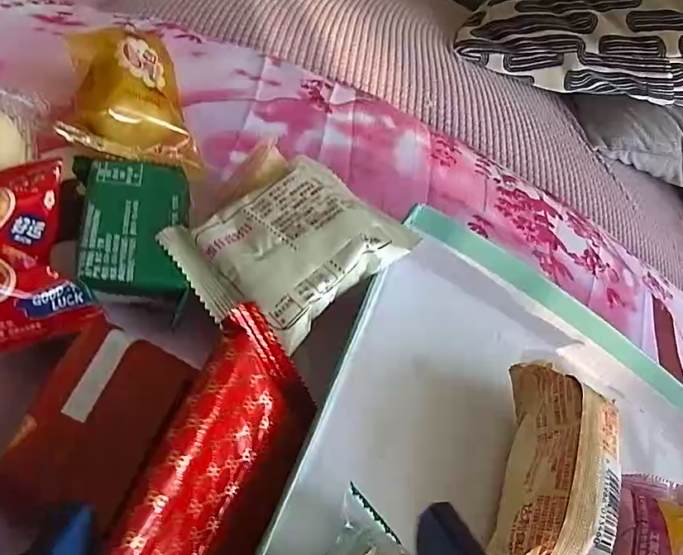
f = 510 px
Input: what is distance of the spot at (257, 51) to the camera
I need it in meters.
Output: It's roughly 0.37 m from the lens.
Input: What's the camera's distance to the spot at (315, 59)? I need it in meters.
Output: The depth is 0.41 m.
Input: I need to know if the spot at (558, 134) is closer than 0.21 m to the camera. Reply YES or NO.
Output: NO
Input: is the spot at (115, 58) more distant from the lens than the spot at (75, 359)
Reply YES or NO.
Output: YES
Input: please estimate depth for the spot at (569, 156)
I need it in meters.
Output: The depth is 0.45 m.
